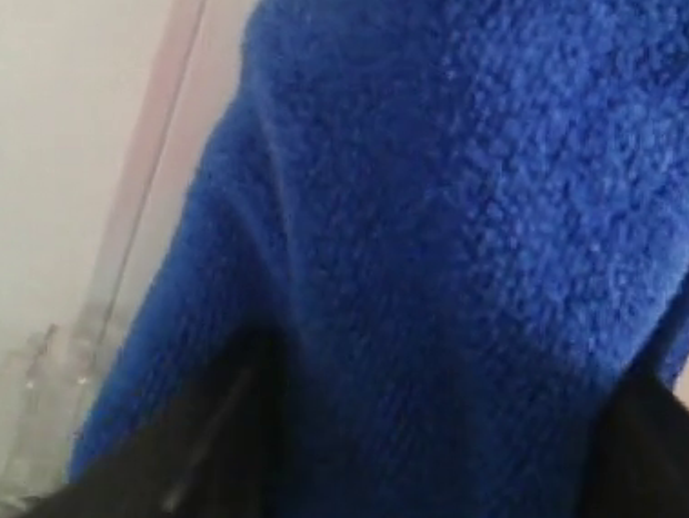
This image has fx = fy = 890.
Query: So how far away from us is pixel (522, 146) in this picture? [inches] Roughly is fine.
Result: approx. 4 in
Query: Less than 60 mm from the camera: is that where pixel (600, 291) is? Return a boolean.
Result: false
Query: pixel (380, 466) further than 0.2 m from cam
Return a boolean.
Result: false
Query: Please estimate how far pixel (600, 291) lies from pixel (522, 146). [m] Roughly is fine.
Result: approx. 0.02 m
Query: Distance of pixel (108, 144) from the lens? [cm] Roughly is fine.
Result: approx. 14 cm
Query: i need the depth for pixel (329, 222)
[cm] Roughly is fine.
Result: approx. 11 cm
